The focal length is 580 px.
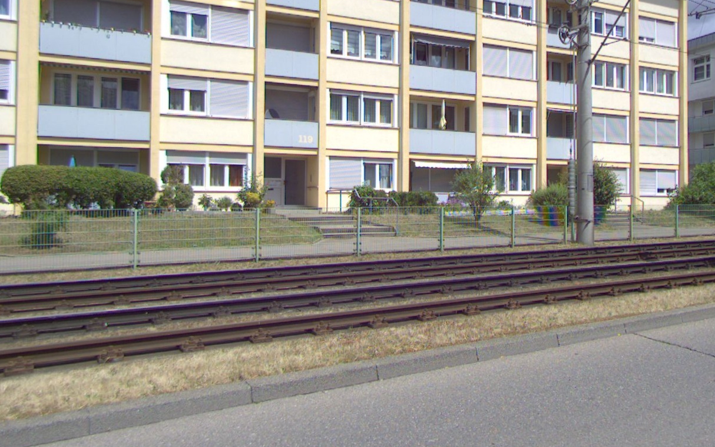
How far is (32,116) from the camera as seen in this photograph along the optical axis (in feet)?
61.6

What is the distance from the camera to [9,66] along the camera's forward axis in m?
18.7

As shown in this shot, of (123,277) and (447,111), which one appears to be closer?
(123,277)

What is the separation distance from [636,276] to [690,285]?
0.88 metres

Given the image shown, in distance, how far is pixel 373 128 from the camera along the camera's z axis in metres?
24.0

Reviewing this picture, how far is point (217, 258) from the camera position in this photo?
1212 centimetres

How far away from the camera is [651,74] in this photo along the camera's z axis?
30.8 metres

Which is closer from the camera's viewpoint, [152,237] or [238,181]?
[152,237]

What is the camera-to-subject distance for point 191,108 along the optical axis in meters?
21.1

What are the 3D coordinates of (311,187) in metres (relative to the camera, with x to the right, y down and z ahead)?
(-1.86, -1.40, 23.31)

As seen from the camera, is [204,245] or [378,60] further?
[378,60]

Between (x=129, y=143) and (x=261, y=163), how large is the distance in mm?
4760

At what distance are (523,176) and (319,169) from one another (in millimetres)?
10789

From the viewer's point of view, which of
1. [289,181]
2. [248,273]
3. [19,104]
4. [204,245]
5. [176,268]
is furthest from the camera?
[289,181]

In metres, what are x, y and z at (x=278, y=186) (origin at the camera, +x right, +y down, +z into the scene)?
(-3.20, -1.45, 23.51)

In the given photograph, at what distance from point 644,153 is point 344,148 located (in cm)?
1738

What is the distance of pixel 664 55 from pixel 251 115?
2338 cm

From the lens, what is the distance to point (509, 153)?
27.0m

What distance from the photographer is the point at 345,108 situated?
24.0 metres

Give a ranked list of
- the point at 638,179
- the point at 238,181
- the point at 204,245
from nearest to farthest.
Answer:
1. the point at 204,245
2. the point at 238,181
3. the point at 638,179

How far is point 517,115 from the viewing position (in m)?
27.3

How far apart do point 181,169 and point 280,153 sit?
4.10m

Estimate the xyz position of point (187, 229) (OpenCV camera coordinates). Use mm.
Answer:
(-4482, 150, 15453)
